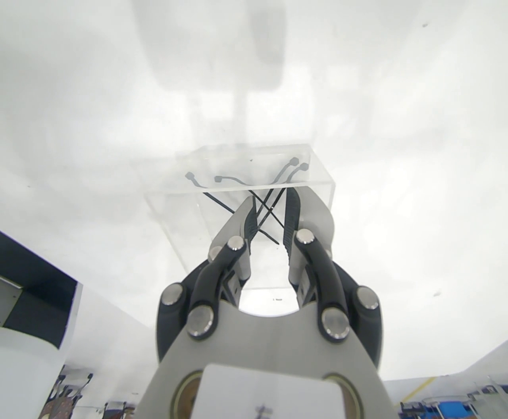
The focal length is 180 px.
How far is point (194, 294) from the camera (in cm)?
6.5
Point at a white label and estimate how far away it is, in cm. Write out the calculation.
Pixel: (230, 392)
Edge pixels: (198, 391), (341, 391)
Apparent size = 341 - 198 = 143 px
Real size ≈ 3.5 cm
Distance = focal length × real size / apparent size = 180 × 3.5 / 143 = 4.4 cm
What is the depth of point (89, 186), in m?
0.130
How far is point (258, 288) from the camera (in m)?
0.217
